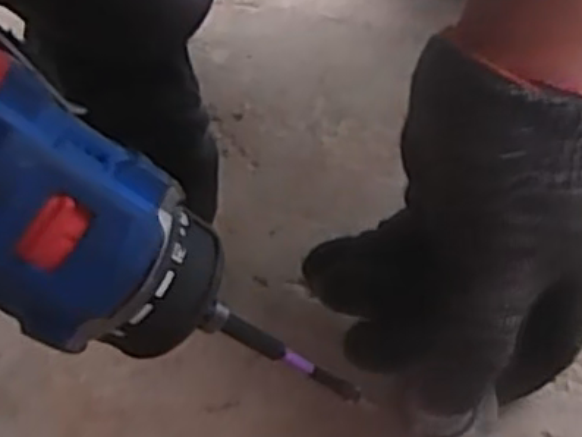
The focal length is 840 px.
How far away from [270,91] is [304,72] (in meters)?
0.029

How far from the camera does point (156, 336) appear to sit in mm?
245

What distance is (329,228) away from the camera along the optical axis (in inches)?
16.86

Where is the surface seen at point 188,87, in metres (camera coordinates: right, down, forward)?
(-0.053, -0.068, 0.438)

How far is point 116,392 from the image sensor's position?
1.198 ft

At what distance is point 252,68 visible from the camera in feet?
1.707

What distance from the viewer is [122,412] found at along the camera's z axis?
0.359 m

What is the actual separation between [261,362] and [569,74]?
180 mm

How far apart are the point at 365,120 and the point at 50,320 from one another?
0.961 ft

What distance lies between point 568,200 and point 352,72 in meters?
0.257

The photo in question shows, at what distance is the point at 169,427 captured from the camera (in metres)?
0.353

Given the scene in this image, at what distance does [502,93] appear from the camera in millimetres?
278

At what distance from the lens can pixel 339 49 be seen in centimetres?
53.7

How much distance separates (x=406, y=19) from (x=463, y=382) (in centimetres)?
32.2

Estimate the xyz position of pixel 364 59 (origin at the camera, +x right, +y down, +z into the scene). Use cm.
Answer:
(4.7, -10.1, 52.9)

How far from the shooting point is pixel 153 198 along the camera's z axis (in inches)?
9.08

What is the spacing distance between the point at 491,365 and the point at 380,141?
7.90 inches

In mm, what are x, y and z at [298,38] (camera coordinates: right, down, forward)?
(5, -117, 546)
